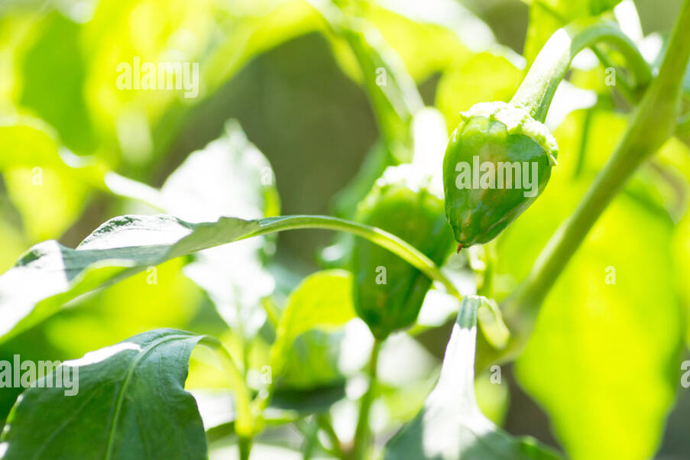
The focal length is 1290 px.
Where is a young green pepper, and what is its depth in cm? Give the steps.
Location: (516, 140)
Edges: (452, 231), (601, 20)
Span in the image = √((601 - 452)² + (231 - 20)²) = 258 px
Actual span ≈ 4.0 cm
Distance from the camera = focal length · actual span / span in the image = 1290 · 4.0 / 258 = 20.0 cm
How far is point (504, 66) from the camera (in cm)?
27.9
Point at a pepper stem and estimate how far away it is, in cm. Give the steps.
Location: (565, 57)
Edges: (510, 100), (626, 36)
Span in the image = √((626 - 510)² + (100 - 36)²) = 132 px
Actual span ≈ 2.2 cm
Distance from the camera = focal length · actual span / span in the image = 1290 · 2.2 / 132 = 21.5 cm
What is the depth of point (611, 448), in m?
0.331
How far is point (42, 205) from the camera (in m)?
0.336
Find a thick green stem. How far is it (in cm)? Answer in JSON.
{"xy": [361, 438], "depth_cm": 26.4}
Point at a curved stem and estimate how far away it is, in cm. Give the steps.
Location: (361, 233)
Edges: (258, 221), (461, 294)
Span in the image = √((461 - 258)² + (294 - 221)²) = 216 px
Actual span ≈ 3.9 cm
Distance from the camera = focal length · actual span / span in the image = 1290 · 3.9 / 216 = 23.3 cm
